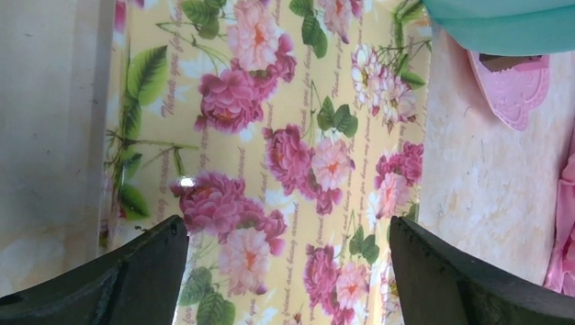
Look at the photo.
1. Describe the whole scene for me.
A shiny cream-coloured surface printed with flowers and leaves lies between two dark gripper fingers. At the upper right there is part of a teal object with a pink object beneath it, and another pink item sits at the right edge. They rest on a pale, lightly mottled surface.
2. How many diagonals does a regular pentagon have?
A regular pentagon has five diagonals.
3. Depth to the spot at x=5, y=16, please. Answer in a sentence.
I'd say 0.126m.
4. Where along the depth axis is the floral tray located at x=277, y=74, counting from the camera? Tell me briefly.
Roughly 0.199m from the viewpoint.
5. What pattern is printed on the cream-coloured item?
Pink flowers and green leaves
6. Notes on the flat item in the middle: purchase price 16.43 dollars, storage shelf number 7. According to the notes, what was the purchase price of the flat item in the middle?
Its purchase price was 16.43 dollars.
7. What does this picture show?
It shows a gripper's view looking down at a glossy, flower-patterned item on a pale surface, with teal and pink objects off to the right.
